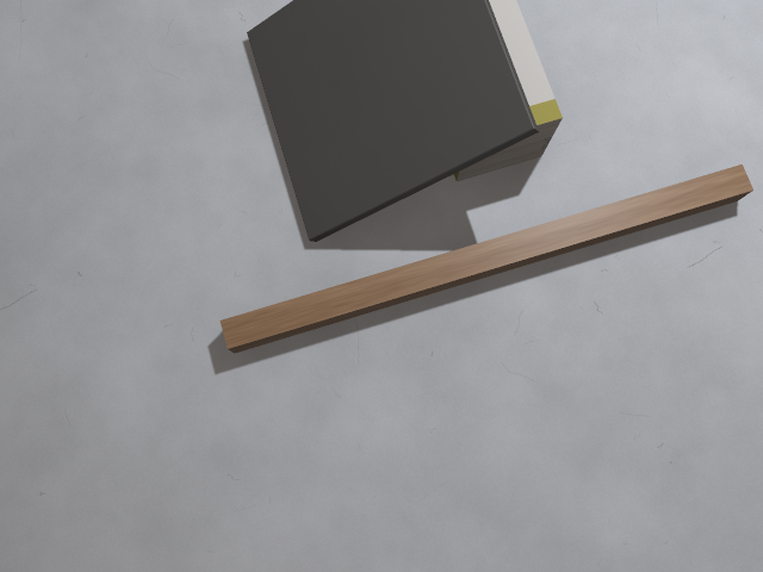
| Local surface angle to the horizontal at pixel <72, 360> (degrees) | 0 |
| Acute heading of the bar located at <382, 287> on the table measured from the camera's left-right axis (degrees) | 17 |
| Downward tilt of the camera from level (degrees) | 78 |
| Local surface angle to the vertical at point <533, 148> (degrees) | 0 |
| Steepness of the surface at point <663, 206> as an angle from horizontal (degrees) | 0 |
